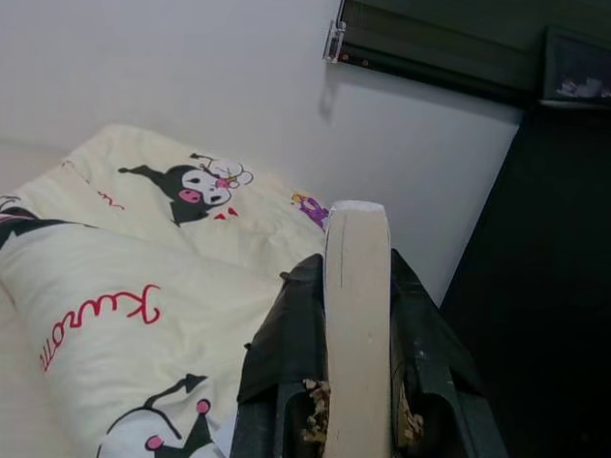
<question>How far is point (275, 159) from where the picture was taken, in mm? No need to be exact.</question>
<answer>897</answer>
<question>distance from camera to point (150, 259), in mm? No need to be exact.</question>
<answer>409</answer>
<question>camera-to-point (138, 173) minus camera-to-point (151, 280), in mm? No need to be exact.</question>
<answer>310</answer>
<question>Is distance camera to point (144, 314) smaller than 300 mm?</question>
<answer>Nope.</answer>
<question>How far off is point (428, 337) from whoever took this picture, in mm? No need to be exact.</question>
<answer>69</answer>
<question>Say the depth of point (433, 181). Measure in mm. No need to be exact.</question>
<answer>956</answer>
